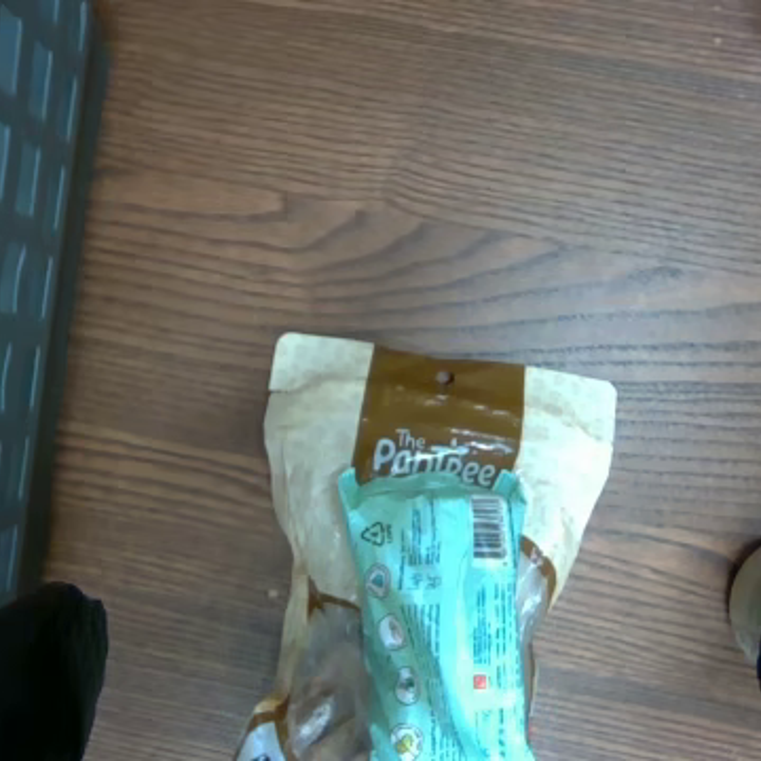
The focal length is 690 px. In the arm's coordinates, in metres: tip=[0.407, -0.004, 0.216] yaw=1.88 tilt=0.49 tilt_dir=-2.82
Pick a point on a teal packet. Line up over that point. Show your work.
Teal packet: at (434, 527)
Where the gripper would land: (424, 483)
Gap right in the image ≈ 0.004 m
Gap up in the image ≈ -0.016 m
Image right, in the arm's axes = (cos(yaw), sin(yaw)) = (cos(1.88), sin(1.88)) = (-0.304, 0.953)
Image up, in the arm's axes = (-sin(yaw), cos(yaw)) = (-0.953, -0.304)
Move = gap right × image right + gap up × image up = 0.004 × (-0.304, 0.953) + (-0.016) × (-0.953, -0.304) = (0.014, 0.009) m
New position = tip + move = (0.407, -0.004) + (0.014, 0.009) = (0.421, 0.005) m
Distance to move = √(0.014² + 0.009²) = 0.017 m
Lined up before moving (within 0.02 m)? 0.017 < 0.02, so yes
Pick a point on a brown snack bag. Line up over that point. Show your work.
Brown snack bag: at (387, 413)
Where the gripper would land: (424, 483)
Gap right in the image ≈ -0.015 m
Gap up in the image ≈ 0.028 m
Image right, in the arm's axes = (cos(yaw), sin(yaw)) = (cos(1.88), sin(1.88)) = (-0.304, 0.953)
Image up, in the arm's axes = (-sin(yaw), cos(yaw)) = (-0.953, -0.304)
Move = gap right × image right + gap up × image up = -0.015 × (-0.304, 0.953) + 0.028 × (-0.953, -0.304) = (-0.022, -0.023) m
New position = tip + move = (0.407, -0.004) + (-0.022, -0.023) = (0.385, -0.027) m
Distance to move = √((-0.022)² + (-0.023)²) = 0.032 m
Lined up before moving (within 0.02 m)? 0.032 ≥ 0.02, so no
